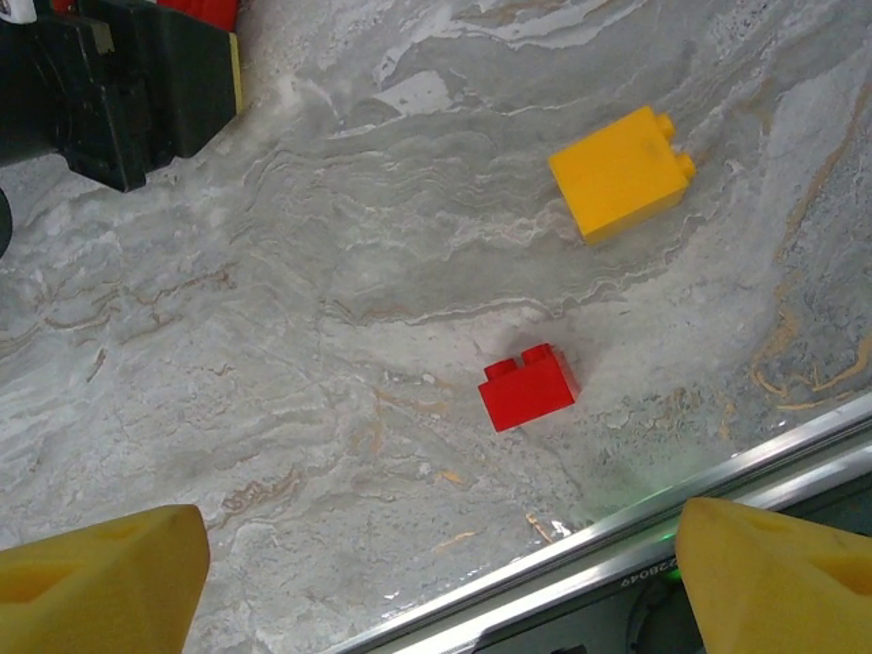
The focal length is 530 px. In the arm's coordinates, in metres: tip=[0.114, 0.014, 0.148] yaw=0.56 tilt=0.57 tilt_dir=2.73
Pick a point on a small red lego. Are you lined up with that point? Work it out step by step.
Small red lego: pixel (530, 386)
Going straight down, the gripper lands at: (552, 415)
Error right in the picture ≈ -0.004 m
Error up in the picture ≈ 0.014 m
Picture right, in the arm's axes = (cos(yaw), sin(yaw)) = (cos(0.56), sin(0.56)) = (0.847, 0.531)
Picture up, in the arm's axes = (-sin(yaw), cos(yaw)) = (-0.531, 0.847)
Move = error right × picture right + error up × picture up = -0.004 × (0.847, 0.531) + 0.014 × (-0.531, 0.847) = (-0.011, 0.010) m
Goal = tip + move = (0.114, 0.014) + (-0.011, 0.010) = (0.103, 0.024) m
Length of the move = √((-0.011)² + 0.010²) = 0.015 m
Lined up (within 0.02 m)? 0.015 < 0.02, so yes
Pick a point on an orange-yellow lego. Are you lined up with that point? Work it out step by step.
Orange-yellow lego: pixel (623, 172)
Going straight down, the gripper lands at: (552, 415)
Error right in the picture ≈ 0.030 m
Error up in the picture ≈ 0.090 m
Picture right, in the arm's axes = (cos(yaw), sin(yaw)) = (cos(0.56), sin(0.56)) = (0.847, 0.531)
Picture up, in the arm's axes = (-sin(yaw), cos(yaw)) = (-0.531, 0.847)
Move = error right × picture right + error up × picture up = 0.030 × (0.847, 0.531) + 0.090 × (-0.531, 0.847) = (-0.022, 0.092) m
Goal = tip + move = (0.114, 0.014) + (-0.022, 0.092) = (0.092, 0.106) m
Length of the move = √((-0.022)² + 0.092²) = 0.095 m
Lined up (within 0.02 m)? 0.095 ≥ 0.02, so no
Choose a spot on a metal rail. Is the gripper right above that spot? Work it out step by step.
Metal rail: pixel (613, 547)
Going straight down, the gripper lands at: (552, 415)
Error right in the picture ≈ 0.023 m
Error up in the picture ≈ -0.055 m
Picture right, in the arm's axes = (cos(yaw), sin(yaw)) = (cos(0.56), sin(0.56)) = (0.847, 0.531)
Picture up, in the arm's axes = (-sin(yaw), cos(yaw)) = (-0.531, 0.847)
Move = error right × picture right + error up × picture up = 0.023 × (0.847, 0.531) + (-0.055) × (-0.531, 0.847) = (0.049, -0.034) m
Goal = tip + move = (0.114, 0.014) + (0.049, -0.034) = (0.163, -0.020) m
Length of the move = √(0.049² + (-0.034)²) = 0.060 m
Lined up (within 0.02 m)? 0.060 ≥ 0.02, so no
